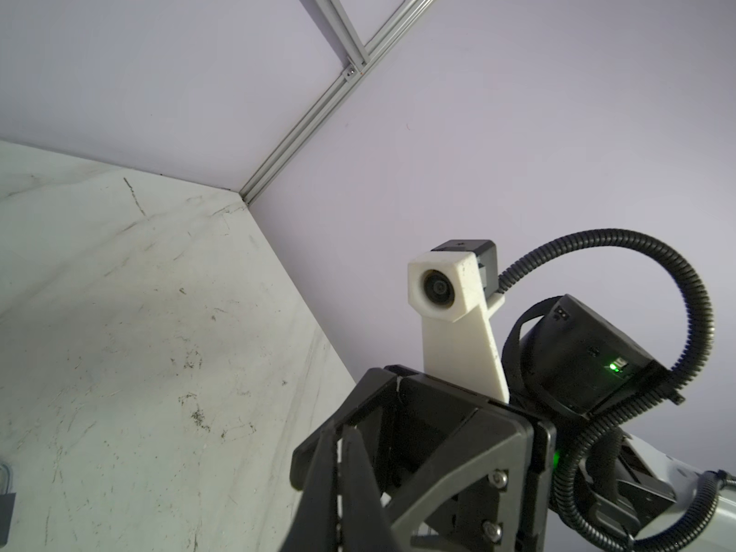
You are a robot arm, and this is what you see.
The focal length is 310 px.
**Question:** i need the depth for point [225, 353]
Use millimetres.
**Answer:** 426 millimeters

**Question:** Of the two, point [499, 189] and point [174, 56], which is closest to the camera?
**Answer:** Point [174, 56]

**Question:** Straight-line distance, point [499, 189] to point [396, 382] in millimetres?
**Answer:** 529 millimeters

**Question:** Tell me how far it is between point [174, 56] and point [203, 37]. Use millimetres.
**Answer:** 47 millimeters

**Question:** For this image, determine the depth of point [316, 182]. Use millimetres.
**Answer:** 716 millimeters

**Question:** How far does the camera sit from point [396, 382] in millimetres?
**Answer:** 194 millimeters

**Question:** depth from camera for point [175, 225]
Use millimetres.
**Answer:** 483 millimeters

**Question:** distance camera point [203, 37]
Use millimetres.
**Answer:** 411 millimeters

